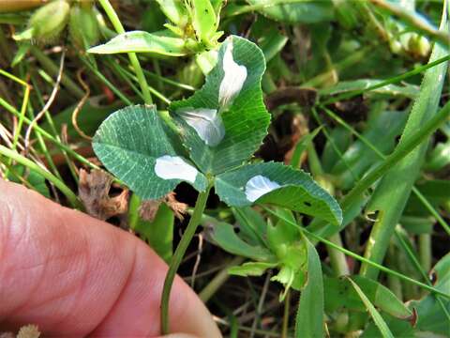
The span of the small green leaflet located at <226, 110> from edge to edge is 1.4 cm.
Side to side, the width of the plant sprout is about 3.6 cm.
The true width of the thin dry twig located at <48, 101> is 0.1 cm.
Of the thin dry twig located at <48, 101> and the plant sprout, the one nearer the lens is the plant sprout.
